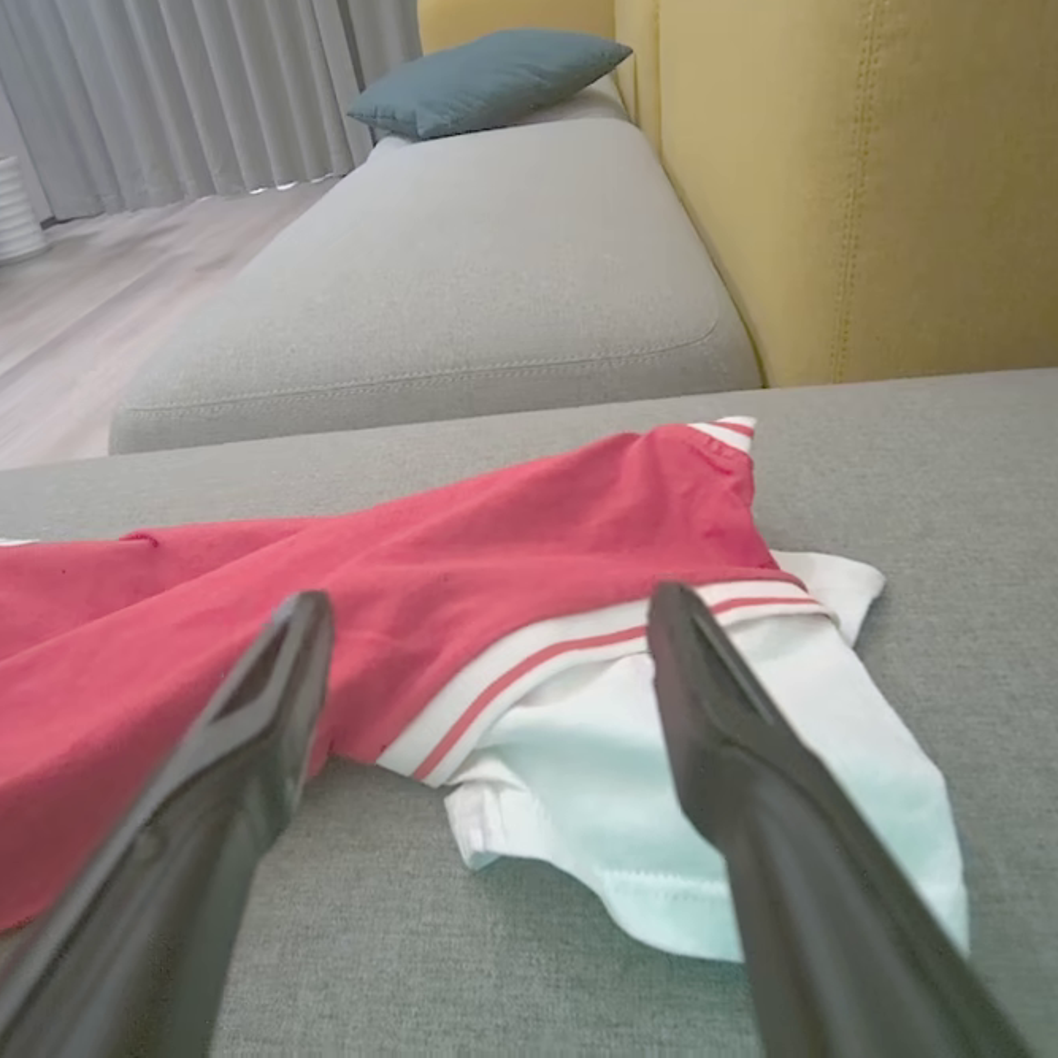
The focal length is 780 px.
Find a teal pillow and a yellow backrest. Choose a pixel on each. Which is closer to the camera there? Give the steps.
Teal pillow: at (481, 84), depth ≈ 151.4 cm
Yellow backrest: at (1003, 119), depth ≈ 42.2 cm
Compare the depths: 42.2 < 151.4
Closer: yellow backrest
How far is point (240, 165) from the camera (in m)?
3.59
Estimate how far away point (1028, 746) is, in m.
0.21
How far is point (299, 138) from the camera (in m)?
3.50
